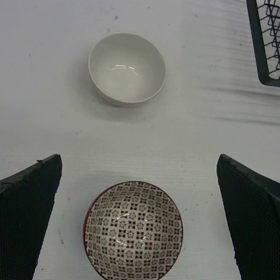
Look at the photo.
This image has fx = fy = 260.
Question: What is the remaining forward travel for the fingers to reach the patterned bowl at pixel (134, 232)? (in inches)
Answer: Still 1.8 in.

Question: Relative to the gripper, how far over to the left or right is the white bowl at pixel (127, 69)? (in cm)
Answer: Roughly 2.9 cm to the left.

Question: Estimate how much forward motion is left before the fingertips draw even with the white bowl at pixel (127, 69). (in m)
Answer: About 0.291 m.

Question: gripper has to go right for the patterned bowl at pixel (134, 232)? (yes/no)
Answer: No.

